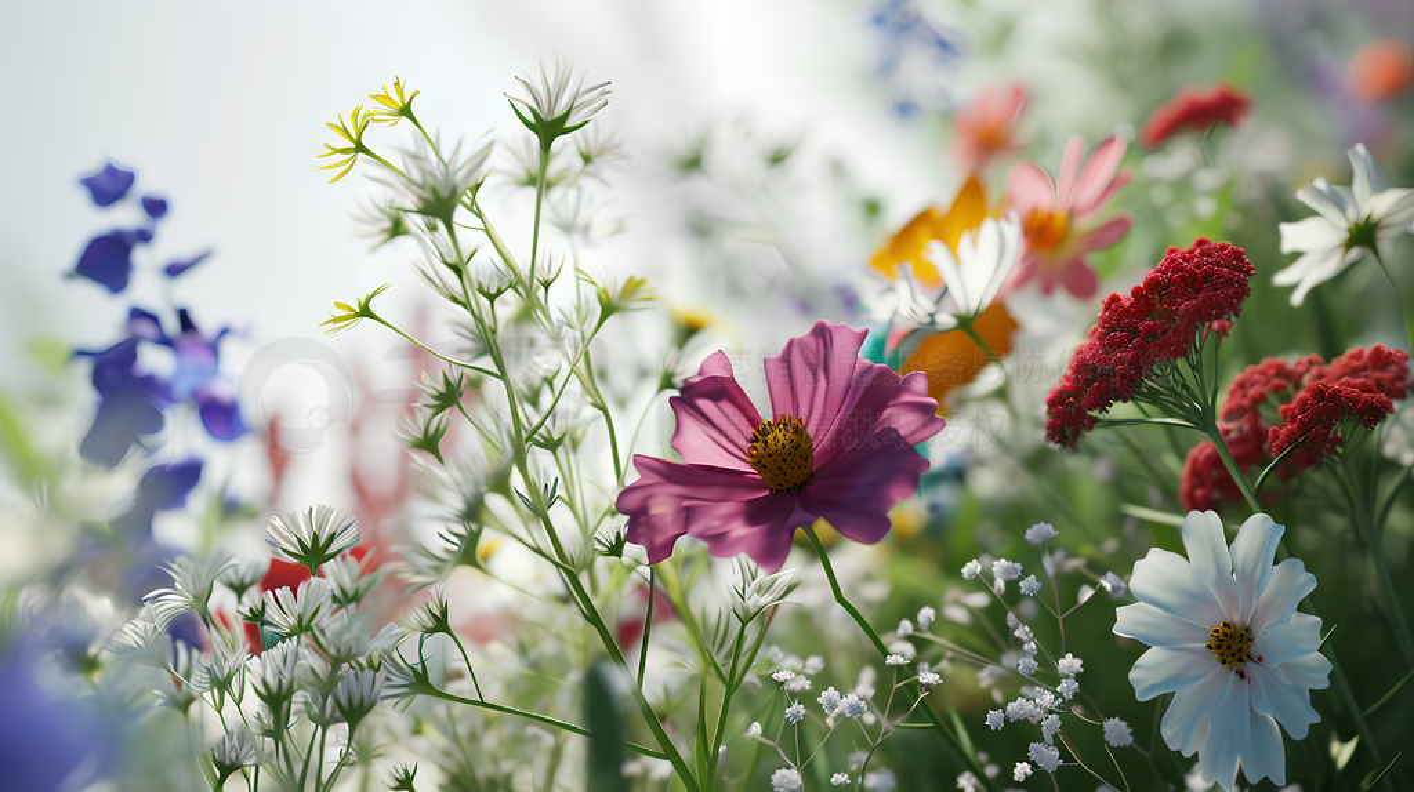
[INFO] camera range to the green stem located at (884, 653): 7.2 in.
[INFO] distant one of pixel (6, 544), the white cosmos flower located at (1228, 647): Pixel (6, 544).
[INFO] deeper object, the red flower cluster located at (1149, 331) vs pixel (1098, 671): Pixel (1098, 671).
[INFO] the pink petal located at (673, 498) depth from viewpoint: 7.3 in.
[INFO] dist the green stem located at (884, 653) to pixel (1174, 298): 3.7 in.
[INFO] the pink cosmos flower located at (783, 451) camera depth: 7.6 in.
[INFO] pixel (1164, 646) distance to camera: 6.9 in.
[INFO] pixel (1174, 298) distance from lens: 7.0 in.
